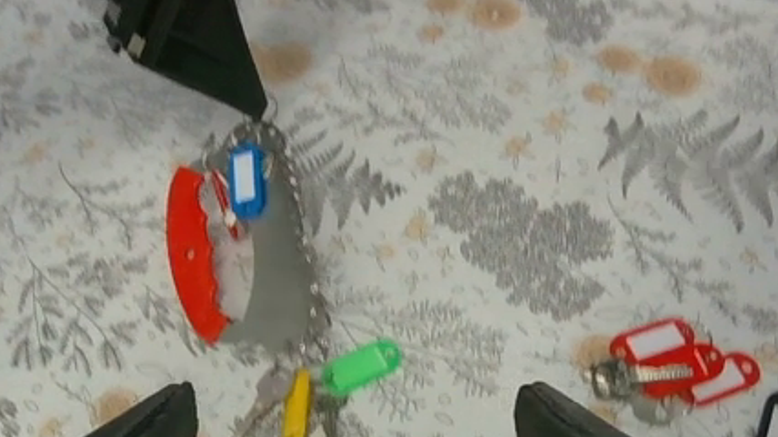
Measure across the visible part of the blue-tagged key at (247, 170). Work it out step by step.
Real size ≈ 4.9 cm
Endpoints: (247, 143), (247, 218)
Apparent size = 218 - 143 = 75 px
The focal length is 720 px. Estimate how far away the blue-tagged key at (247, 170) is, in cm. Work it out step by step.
Depth = focal length × real size / apparent size = 720 × 4.9 / 75 = 47.0 cm
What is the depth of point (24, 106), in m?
0.563
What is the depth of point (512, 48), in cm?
54.4
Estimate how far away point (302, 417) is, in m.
0.397
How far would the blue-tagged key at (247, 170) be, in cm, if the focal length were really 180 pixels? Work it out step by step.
Depth = focal length × real size / apparent size = 180 × 4.9 / 75 = 11.8 cm
